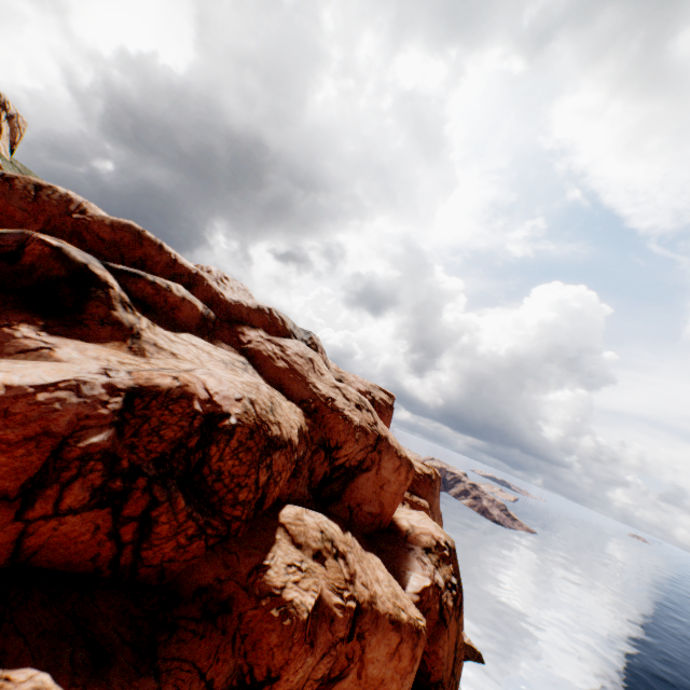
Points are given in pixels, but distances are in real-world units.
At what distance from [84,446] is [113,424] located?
149cm

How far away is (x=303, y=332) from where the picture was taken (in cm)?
3859

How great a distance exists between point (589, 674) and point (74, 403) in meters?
77.7

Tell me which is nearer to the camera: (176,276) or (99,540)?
(99,540)

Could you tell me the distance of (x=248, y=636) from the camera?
15805 millimetres

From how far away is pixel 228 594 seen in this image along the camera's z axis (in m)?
16.4

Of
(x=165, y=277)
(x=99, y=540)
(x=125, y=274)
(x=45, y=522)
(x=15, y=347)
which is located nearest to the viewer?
(x=45, y=522)

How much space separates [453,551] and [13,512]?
37.9 m

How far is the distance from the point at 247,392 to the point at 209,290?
1390cm

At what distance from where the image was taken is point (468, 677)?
41188 mm

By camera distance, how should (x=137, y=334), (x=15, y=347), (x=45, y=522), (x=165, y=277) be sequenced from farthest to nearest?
(x=165, y=277), (x=137, y=334), (x=15, y=347), (x=45, y=522)

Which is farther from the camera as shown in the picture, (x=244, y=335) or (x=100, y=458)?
(x=244, y=335)

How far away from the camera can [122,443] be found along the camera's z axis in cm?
1484

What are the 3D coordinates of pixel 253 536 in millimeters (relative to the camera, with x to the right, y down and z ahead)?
(-4988, 10478, 18891)

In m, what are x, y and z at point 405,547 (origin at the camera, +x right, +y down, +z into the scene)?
(5.90, 19.59, 33.44)

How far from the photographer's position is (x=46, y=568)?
13195 mm

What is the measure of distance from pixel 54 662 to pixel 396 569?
1022 inches

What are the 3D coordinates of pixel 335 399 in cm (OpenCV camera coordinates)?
(-85, 506, 3209)

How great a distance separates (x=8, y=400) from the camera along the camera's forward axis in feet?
41.0

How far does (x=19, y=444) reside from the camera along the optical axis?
12.9m

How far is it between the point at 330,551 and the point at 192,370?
45.5 feet

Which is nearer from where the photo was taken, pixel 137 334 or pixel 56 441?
pixel 56 441

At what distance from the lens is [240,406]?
63.1 feet
